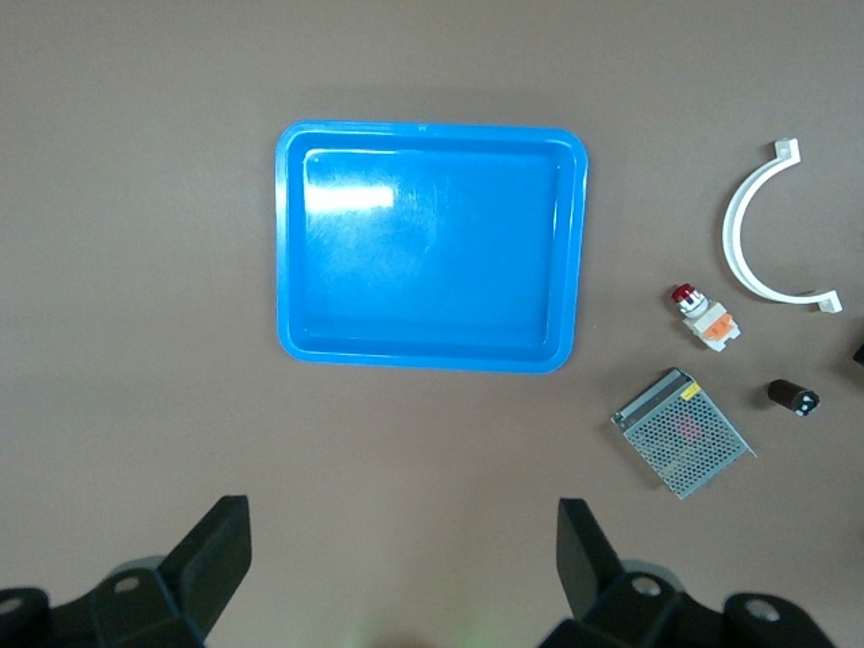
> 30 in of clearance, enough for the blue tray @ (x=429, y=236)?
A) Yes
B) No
A
